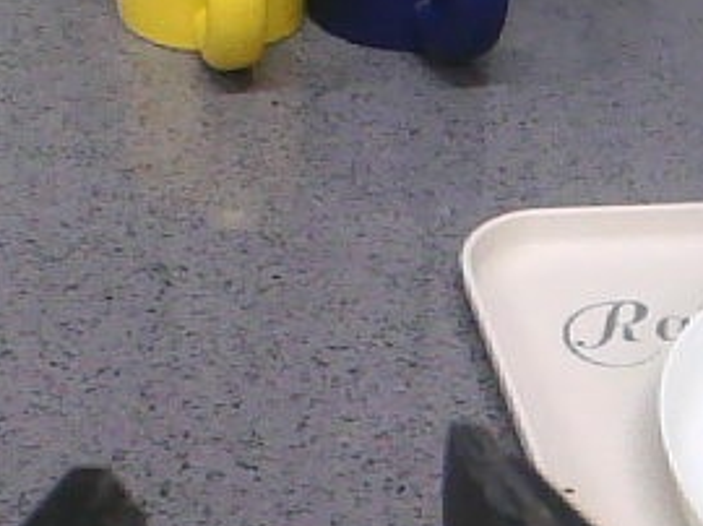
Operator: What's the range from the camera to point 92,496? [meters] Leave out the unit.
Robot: 0.106
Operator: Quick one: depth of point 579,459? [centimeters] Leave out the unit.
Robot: 35.7
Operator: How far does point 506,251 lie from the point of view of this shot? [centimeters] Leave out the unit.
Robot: 43.4
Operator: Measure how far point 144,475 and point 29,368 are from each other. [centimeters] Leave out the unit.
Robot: 5.9
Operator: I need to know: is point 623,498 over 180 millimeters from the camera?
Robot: Yes
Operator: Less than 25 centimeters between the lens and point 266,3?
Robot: No
